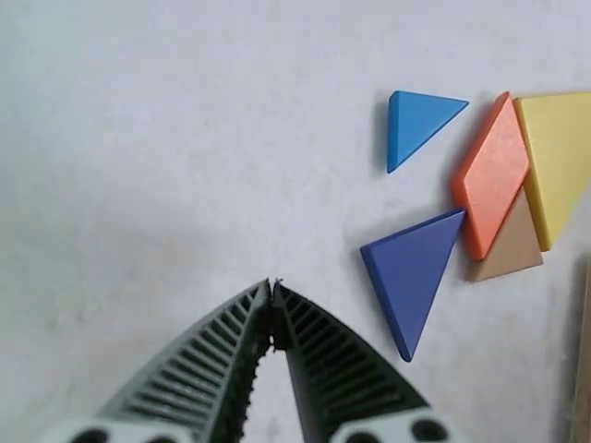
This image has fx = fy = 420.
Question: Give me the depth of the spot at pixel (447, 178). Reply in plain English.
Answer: 17.9 centimetres.

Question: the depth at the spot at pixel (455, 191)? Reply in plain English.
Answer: Approximately 17.4 centimetres.

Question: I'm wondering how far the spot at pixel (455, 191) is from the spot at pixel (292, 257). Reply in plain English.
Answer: They're about 7.4 centimetres apart.

